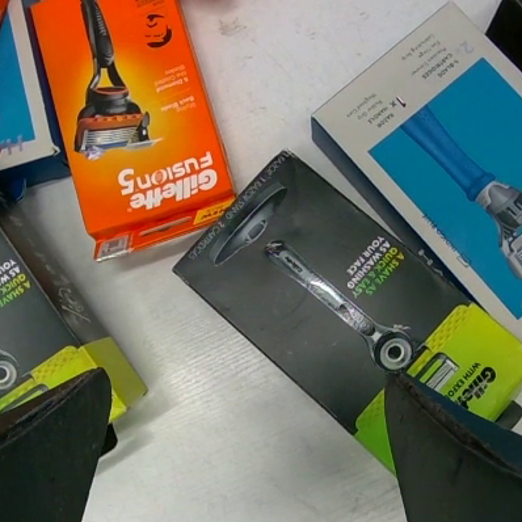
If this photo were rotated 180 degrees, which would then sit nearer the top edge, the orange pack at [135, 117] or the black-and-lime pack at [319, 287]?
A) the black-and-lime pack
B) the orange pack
A
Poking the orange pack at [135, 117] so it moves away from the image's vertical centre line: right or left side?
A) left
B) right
B
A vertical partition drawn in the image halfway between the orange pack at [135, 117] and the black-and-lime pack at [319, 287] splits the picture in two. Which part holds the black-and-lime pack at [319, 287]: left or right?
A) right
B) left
A
